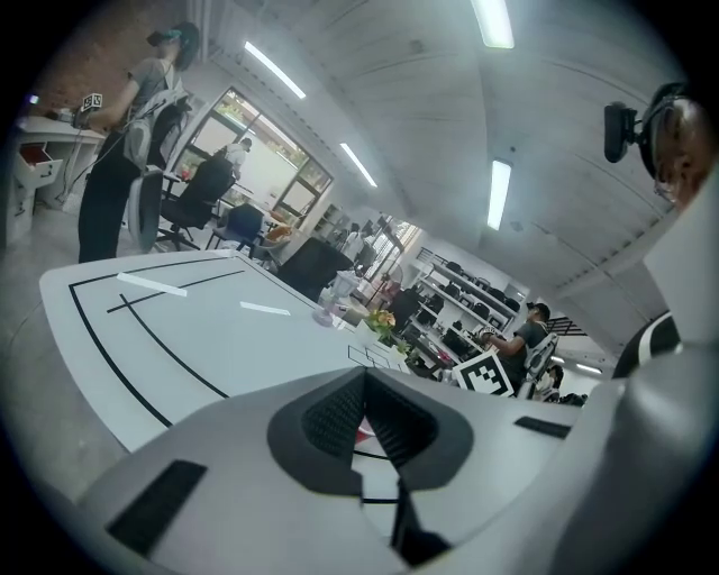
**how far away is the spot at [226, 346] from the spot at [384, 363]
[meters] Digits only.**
0.46

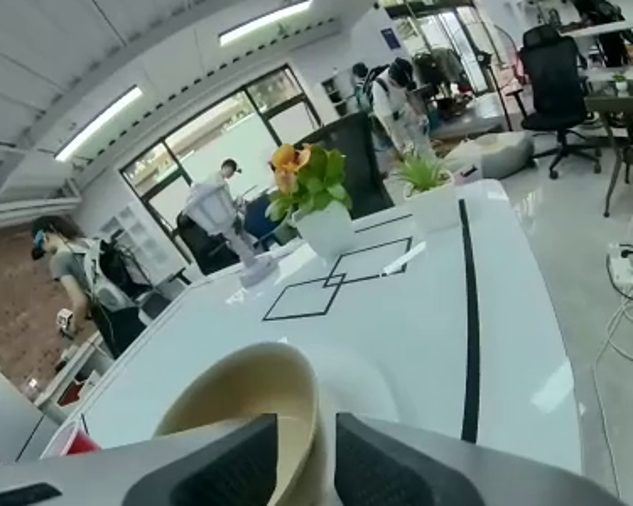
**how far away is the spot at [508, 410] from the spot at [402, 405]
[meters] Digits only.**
0.05

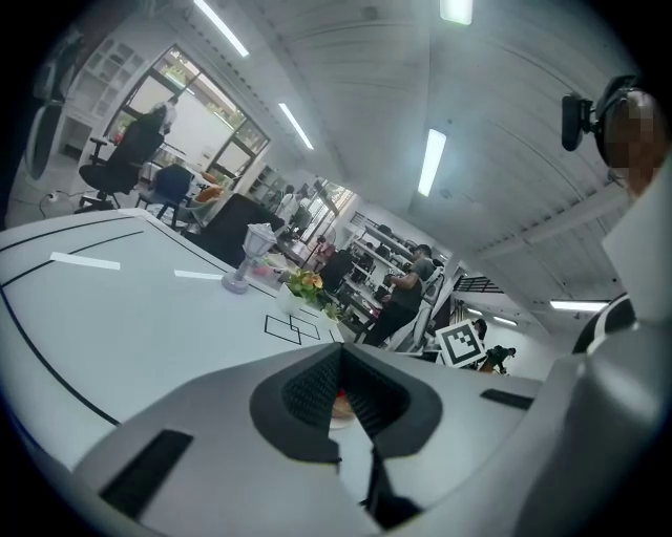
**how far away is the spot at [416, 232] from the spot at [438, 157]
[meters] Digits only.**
2.37

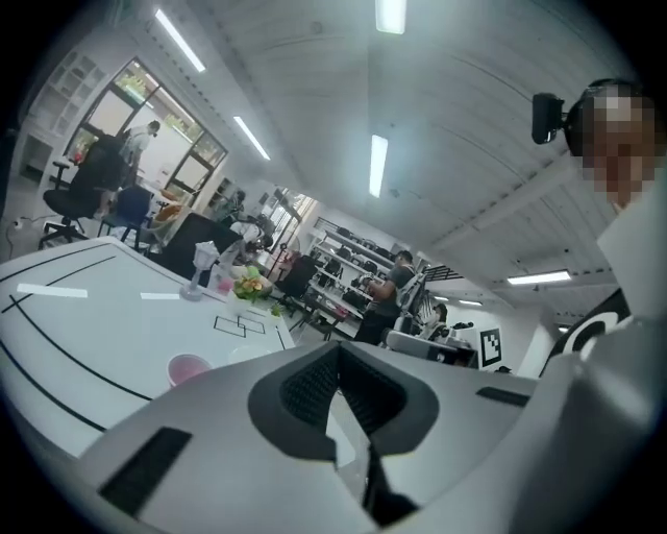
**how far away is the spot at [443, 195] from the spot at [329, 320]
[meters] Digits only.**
2.55

